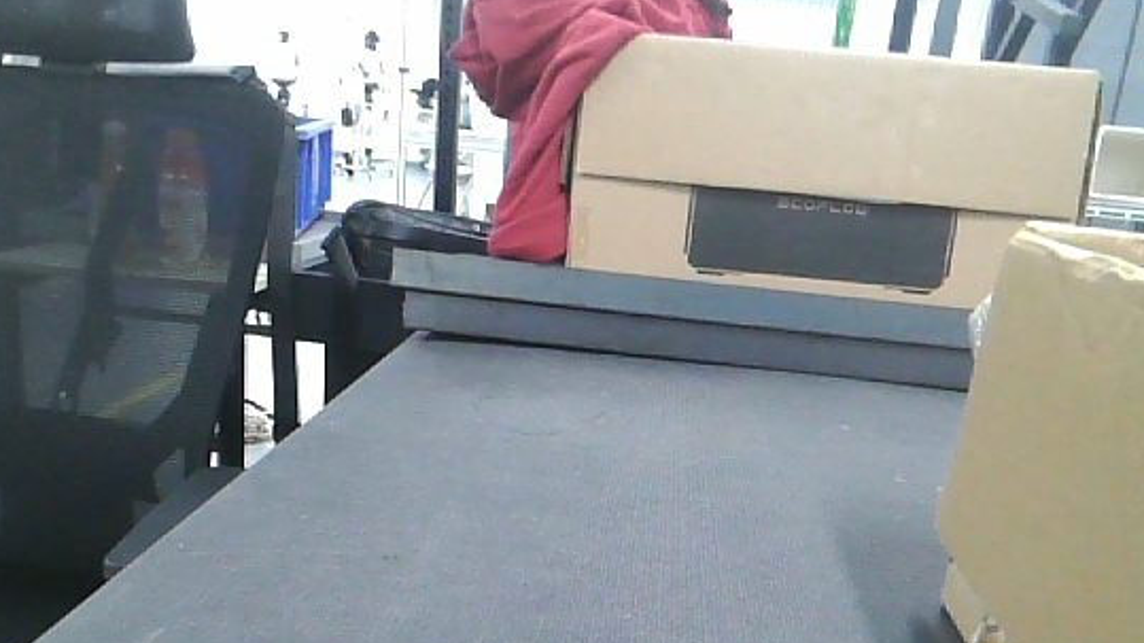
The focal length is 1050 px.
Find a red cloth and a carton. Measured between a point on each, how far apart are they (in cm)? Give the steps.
Red cloth: pixel (546, 20), depth ≈ 98.3 cm
Carton: pixel (847, 175), depth ≈ 96.4 cm
Gap across the image ≈ 31.4 cm
Depth gap = 98.3 − 96.4 = 1.9 cm
Total distance = √(gap across the image² + depth gap²) = √(31.4² + 1.9²) = 31.5 cm
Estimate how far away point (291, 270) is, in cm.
140.6
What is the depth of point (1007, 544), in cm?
42.9
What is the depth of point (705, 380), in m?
0.952
